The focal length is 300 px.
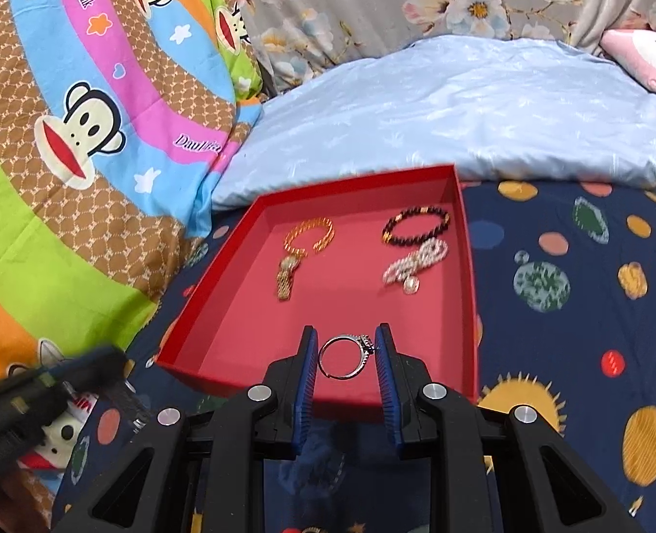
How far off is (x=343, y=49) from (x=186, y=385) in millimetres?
1128

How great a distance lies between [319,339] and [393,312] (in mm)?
64

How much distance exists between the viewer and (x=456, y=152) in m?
0.317

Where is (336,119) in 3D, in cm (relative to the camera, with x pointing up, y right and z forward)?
(27.9, 1.3, 52.5)

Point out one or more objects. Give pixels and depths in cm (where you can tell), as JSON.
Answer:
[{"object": "stone setting", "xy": [368, 345]}, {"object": "shallow red cardboard tray", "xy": [468, 275], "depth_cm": 18.4}]

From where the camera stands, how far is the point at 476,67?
23.07 inches

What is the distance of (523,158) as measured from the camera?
27.6cm

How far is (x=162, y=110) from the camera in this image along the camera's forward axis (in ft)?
1.767

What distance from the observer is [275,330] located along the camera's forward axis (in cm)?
26.7

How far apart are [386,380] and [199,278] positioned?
35.3 cm

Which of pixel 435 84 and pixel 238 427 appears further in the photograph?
pixel 435 84

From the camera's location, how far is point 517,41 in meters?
0.637

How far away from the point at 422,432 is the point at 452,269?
0.200 metres

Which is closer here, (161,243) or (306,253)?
(306,253)

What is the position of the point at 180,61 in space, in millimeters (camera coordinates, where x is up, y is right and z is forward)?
(518, -387, 573)

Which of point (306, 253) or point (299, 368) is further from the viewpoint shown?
point (306, 253)

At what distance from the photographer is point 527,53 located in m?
0.585

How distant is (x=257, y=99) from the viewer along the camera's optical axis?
2.619 ft
